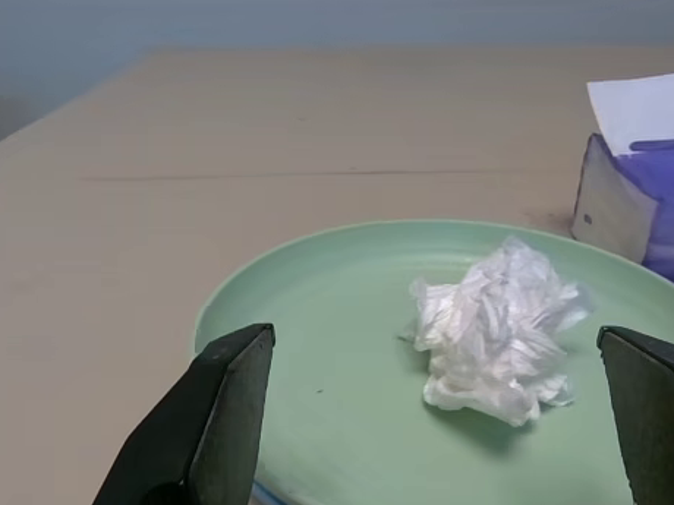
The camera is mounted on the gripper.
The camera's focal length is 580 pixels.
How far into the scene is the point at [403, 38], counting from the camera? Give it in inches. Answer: Approx. 39.2 in
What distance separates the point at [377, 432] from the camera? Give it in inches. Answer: Approx. 7.1 in
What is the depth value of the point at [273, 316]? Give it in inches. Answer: Approx. 9.0 in
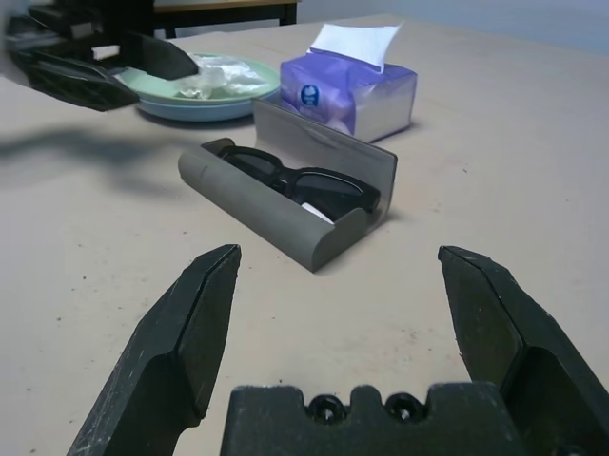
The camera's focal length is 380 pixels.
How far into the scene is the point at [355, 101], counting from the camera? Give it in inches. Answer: Approx. 13.7 in
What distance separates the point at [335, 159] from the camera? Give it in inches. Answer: Approx. 11.2 in
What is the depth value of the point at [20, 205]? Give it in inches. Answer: Approx. 10.4 in
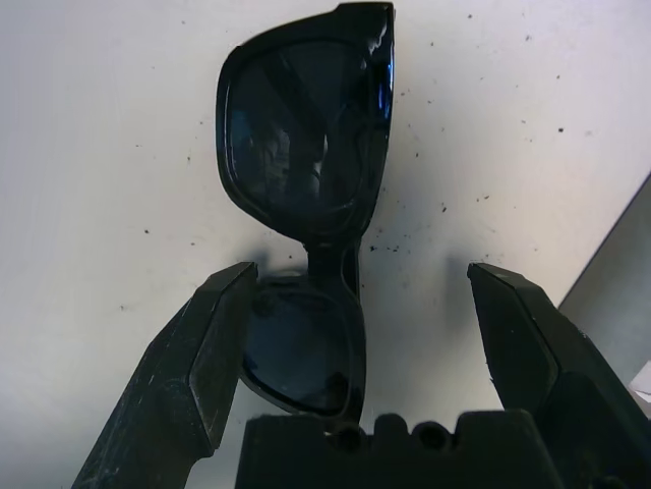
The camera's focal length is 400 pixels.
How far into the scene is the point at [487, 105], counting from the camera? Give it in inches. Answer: Approx. 4.9 in
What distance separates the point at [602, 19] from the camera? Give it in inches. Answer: Approx. 4.6 in
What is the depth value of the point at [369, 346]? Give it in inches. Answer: Approx. 6.3 in
